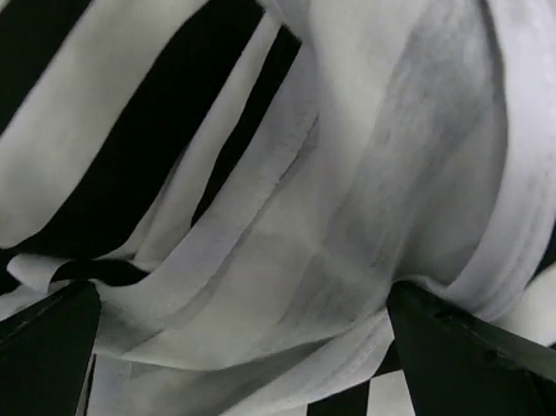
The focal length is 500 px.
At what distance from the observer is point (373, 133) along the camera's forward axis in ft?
0.319

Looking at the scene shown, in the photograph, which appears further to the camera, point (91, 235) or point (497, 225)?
point (91, 235)

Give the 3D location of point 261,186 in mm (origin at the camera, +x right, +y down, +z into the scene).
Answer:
(-4, -5, 116)

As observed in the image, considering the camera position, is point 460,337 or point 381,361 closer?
point 460,337

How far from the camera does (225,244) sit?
0.388 ft

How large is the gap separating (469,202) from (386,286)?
0.028 m

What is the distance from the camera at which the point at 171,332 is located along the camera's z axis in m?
0.124

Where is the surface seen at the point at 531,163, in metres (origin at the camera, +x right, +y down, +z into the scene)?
(0.046, -0.008, 0.094)

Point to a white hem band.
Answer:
[528,142]

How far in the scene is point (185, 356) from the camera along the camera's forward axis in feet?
0.408

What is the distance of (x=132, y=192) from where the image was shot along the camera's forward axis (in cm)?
11.9

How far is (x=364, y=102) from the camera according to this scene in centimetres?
9.5

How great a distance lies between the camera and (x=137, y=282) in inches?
4.81

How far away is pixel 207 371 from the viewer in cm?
13.3

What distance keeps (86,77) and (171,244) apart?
0.043m

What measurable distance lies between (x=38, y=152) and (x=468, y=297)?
0.330ft

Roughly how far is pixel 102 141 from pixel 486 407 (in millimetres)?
98
